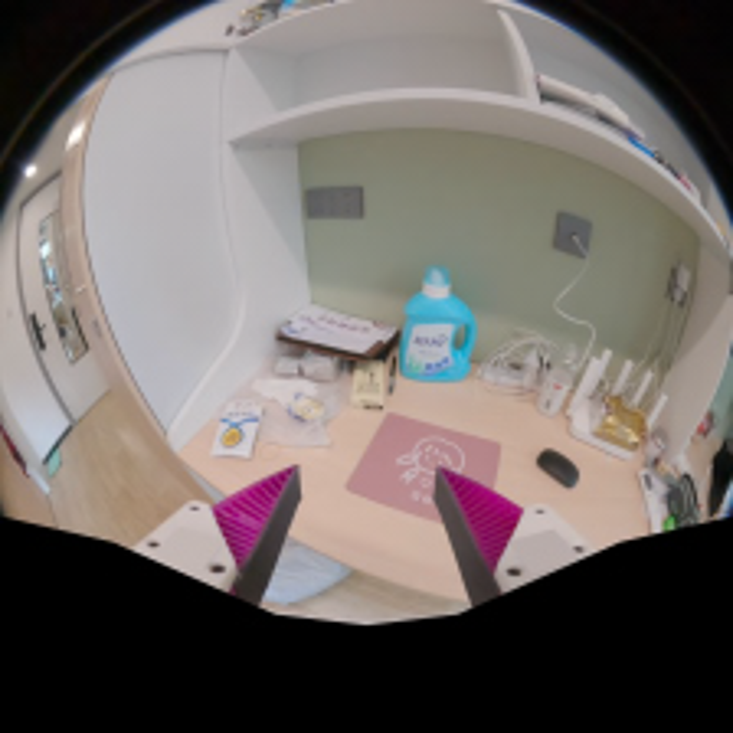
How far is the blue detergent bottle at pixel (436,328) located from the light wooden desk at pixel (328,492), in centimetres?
40.7 cm
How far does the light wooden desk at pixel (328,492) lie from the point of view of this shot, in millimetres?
475 mm
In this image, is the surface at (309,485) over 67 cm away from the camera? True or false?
false
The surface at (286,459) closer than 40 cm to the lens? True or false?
false
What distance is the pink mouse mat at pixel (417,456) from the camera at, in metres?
0.534 m
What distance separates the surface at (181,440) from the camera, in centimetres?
53.9 cm
